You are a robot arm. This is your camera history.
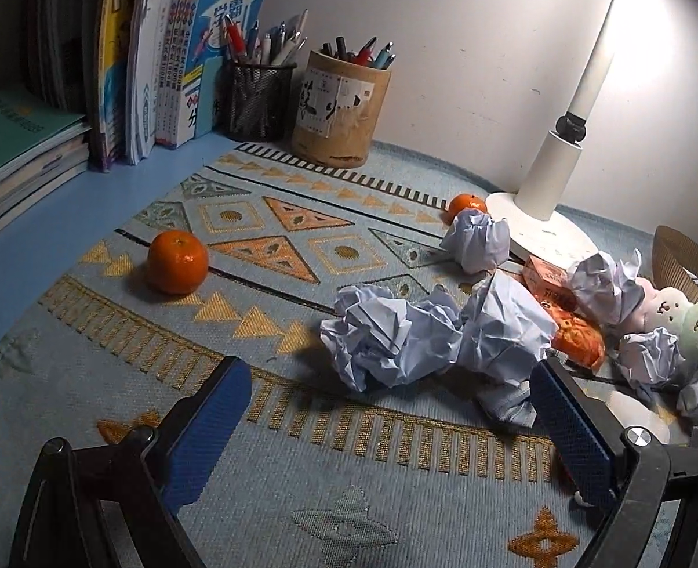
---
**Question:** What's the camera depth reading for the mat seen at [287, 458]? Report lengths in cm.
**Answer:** Approx. 15.0 cm

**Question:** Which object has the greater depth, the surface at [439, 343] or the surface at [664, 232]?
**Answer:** The surface at [664, 232]

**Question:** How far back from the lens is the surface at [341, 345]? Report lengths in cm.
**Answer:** Approx. 16.9 cm

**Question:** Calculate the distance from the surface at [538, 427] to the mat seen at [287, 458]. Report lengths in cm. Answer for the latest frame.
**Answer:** Approx. 14.6 cm

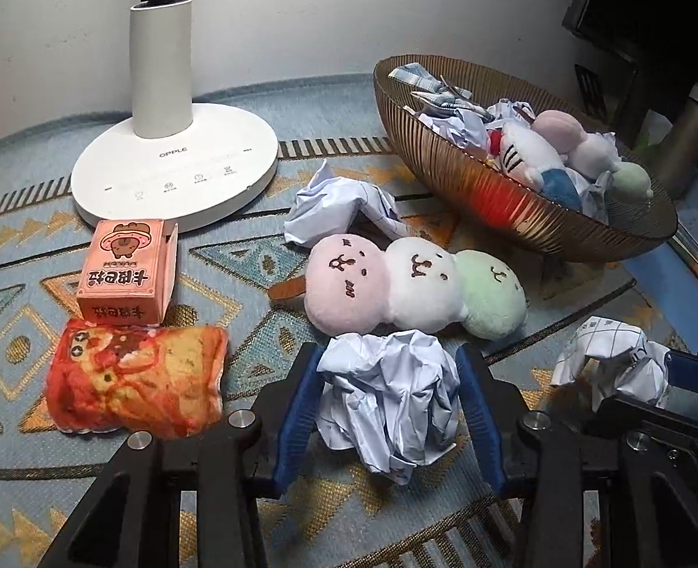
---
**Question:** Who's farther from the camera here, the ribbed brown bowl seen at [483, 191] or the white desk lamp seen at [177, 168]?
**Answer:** The white desk lamp

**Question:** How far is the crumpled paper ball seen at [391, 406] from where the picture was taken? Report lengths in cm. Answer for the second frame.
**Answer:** Approx. 10.2 cm

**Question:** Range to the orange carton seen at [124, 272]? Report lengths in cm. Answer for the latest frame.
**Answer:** Approx. 14.2 cm

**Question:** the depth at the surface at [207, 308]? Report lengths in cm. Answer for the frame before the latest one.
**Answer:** Approx. 20.6 cm

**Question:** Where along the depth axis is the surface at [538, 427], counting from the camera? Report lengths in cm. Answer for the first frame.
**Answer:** Approx. 18.2 cm

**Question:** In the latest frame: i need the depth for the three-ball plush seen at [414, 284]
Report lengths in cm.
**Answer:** Approx. 16.0 cm

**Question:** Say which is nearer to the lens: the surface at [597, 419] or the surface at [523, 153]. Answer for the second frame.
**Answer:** The surface at [597, 419]

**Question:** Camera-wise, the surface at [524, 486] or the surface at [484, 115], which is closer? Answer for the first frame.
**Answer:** The surface at [524, 486]

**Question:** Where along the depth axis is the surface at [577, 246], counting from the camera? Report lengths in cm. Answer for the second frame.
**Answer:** Approx. 16.5 cm

